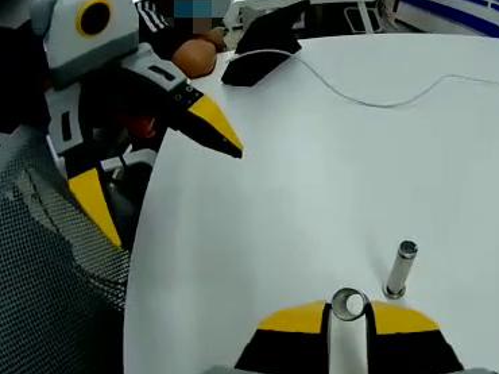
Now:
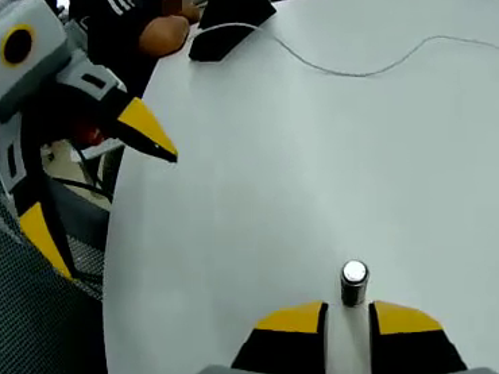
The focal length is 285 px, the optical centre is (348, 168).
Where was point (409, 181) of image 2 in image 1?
[434, 193]
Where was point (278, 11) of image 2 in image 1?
[302, 47]
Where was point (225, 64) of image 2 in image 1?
[258, 89]
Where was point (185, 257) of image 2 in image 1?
[221, 252]
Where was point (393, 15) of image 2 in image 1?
[409, 56]
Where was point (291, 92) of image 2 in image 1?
[323, 117]
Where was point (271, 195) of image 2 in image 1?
[309, 200]
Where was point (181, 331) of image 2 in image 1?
[213, 322]
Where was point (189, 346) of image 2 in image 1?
[221, 337]
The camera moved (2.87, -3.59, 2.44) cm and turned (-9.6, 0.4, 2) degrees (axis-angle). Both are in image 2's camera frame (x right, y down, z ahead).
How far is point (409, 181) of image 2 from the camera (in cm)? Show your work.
Match in image 1: (434, 193)
Lens distortion: small
With the camera's turn undone = (434, 193) rotated by (9.6, -0.4, -2) degrees = (432, 142)
Shift in y = 142 − 181 = -39 px
Pixels from centre = 142 − 168 = -26 px
Depth = (focal length × move down − pixels from centre × move ahead) ÷ shift = (285 × (-3.59) − (-26) × 2.44) ÷ (-39) = (-1023.15 − (-63.44)) ÷ (-39) = -959.71 ÷ (-39) = 24.6 cm
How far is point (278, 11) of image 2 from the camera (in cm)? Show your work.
Match in image 1: (302, 47)
Lens distortion: too large to triangulate
Estimated depth ≈ 53.6 cm
